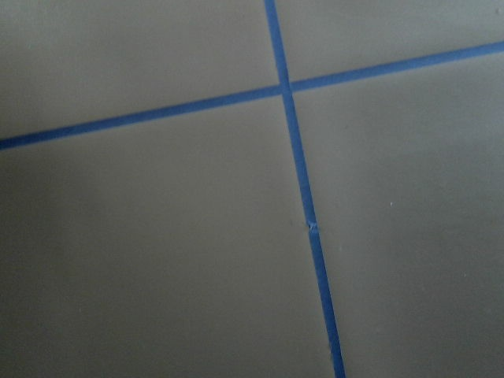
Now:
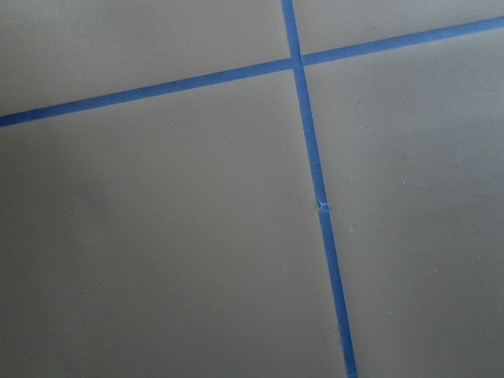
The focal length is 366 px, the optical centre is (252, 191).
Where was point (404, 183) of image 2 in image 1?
[390, 204]
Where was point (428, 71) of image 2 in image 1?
[412, 96]
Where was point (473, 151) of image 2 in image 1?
[456, 173]
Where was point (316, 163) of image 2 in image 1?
[306, 185]
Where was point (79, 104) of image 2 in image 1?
[73, 129]
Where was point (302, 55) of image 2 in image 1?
[291, 82]
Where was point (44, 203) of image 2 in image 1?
[39, 226]
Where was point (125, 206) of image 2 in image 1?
[119, 229]
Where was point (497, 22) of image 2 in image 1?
[477, 50]
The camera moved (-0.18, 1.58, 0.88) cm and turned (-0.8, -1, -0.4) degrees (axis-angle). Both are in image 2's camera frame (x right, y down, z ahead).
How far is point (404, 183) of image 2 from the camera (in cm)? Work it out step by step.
In image 1: (390, 204)
Lens distortion: small
Corrected for the turn = (390, 204) rotated by (0.8, 1, 0.4) degrees = (397, 200)
Parallax in y = 200 - 183 = 17 px
Pixels from centre = 200 - 191 = 9 px
Depth = (focal length * move down - pixels from centre * move ahead) / parallax = (366 * 1.58 - 9 * 0.88) / 17 = (578.28 - 7.92) / 17 = 570.36 / 17 = 33.6 cm
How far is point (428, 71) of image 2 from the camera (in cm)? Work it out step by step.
In image 1: (412, 96)
Lens distortion: small
Corrected for the turn = (412, 96) rotated by (0.8, 1, 0.4) degrees = (421, 91)
Parallax in y = 91 - 71 = 20 px
Pixels from centre = 91 - 191 = -100 px
Depth = (focal length * move down - pixels from centre * move ahead) / parallax = (366 * 1.58 - (-100) * 0.88) / 20 = (578.28 - (-88)) / 20 = 666.28 / 20 = 33.3 cm
